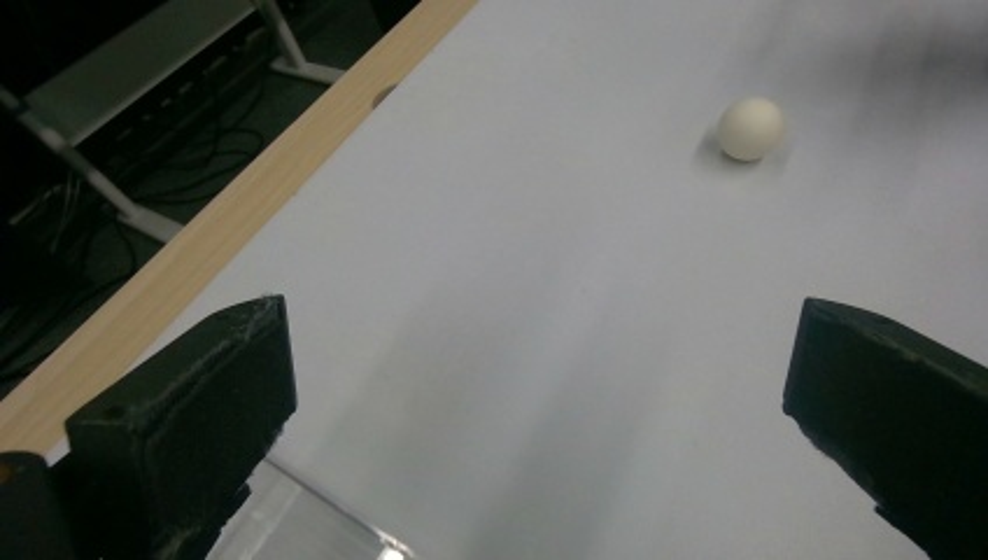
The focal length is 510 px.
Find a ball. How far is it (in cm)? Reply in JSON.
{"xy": [749, 129], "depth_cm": 31.4}
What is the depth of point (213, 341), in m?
0.07
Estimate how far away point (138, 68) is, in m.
1.56
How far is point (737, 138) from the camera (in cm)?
32.0
